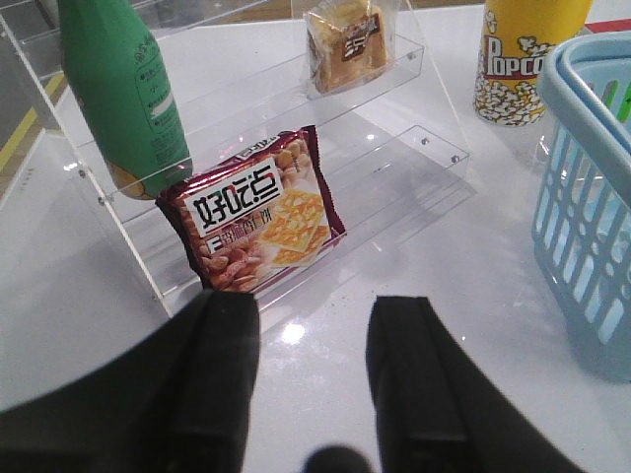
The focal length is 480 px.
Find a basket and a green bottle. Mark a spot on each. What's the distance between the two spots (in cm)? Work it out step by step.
Basket: at (582, 226), depth: about 37.1 cm
Green bottle: at (114, 71), depth: about 31.9 cm
Gap across the image: about 35.0 cm
Depth gap = 37.1 - 31.9 = 5.2 cm
Distance = sqrt(gap across the image^2 + depth gap^2) = sqrt(35.0^2 + 5.2^2) = 35.4 cm
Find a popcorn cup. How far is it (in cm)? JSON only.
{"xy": [523, 30], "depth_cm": 51.3}
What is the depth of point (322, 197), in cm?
43.9
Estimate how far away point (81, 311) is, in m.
0.446
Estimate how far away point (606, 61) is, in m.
0.378
